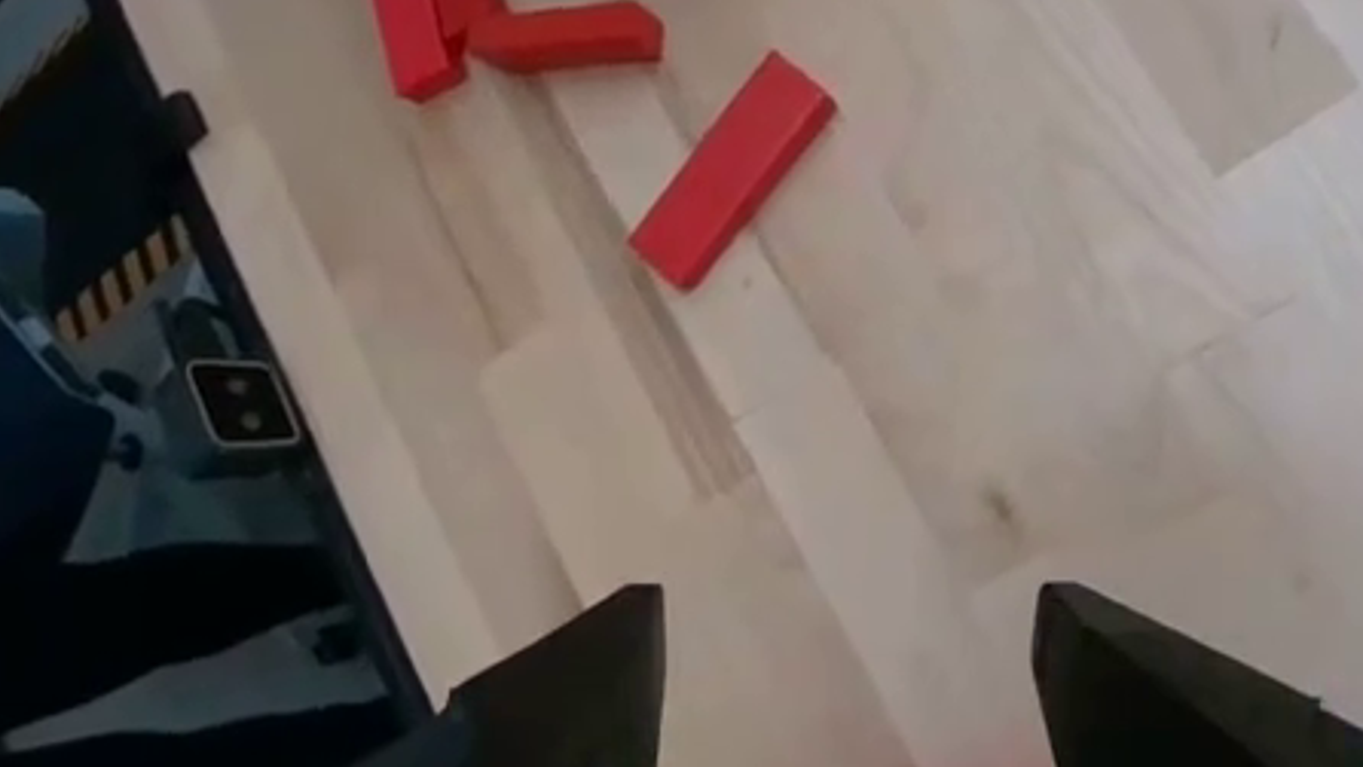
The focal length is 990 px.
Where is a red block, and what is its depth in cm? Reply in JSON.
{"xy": [780, 108], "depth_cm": 35.3}
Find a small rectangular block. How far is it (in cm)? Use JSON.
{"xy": [429, 65], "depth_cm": 40.9}
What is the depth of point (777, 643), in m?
0.372
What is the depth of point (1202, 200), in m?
0.318
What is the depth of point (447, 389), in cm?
42.5
